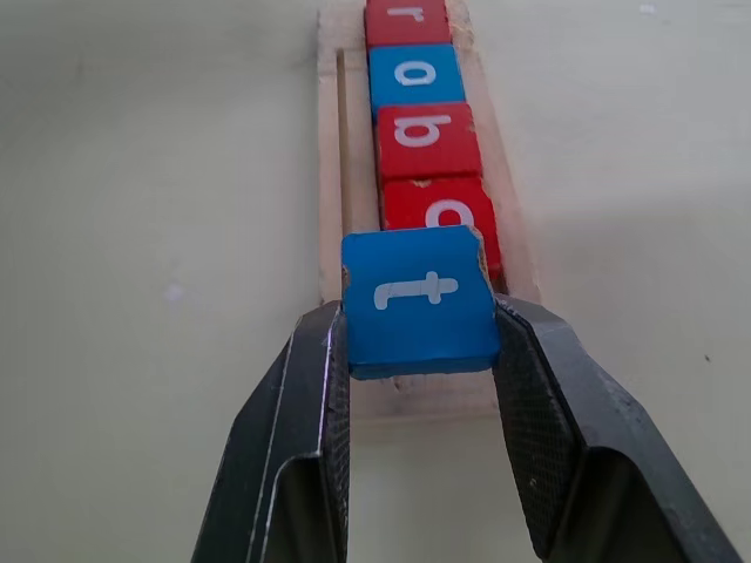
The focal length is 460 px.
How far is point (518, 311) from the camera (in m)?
0.085
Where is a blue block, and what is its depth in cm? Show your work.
Pixel: (418, 293)
Opposite edges: (344, 307), (492, 296)
Size in pixels = sqrt((492 - 344)^2 + (307 - 296)^2) = 148 px
Actual size: about 3.1 cm
Depth = focal length * actual size / size in pixels = 460 * 3.1 / 148 = 9.6 cm
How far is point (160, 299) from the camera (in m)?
0.135
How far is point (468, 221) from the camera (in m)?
0.130
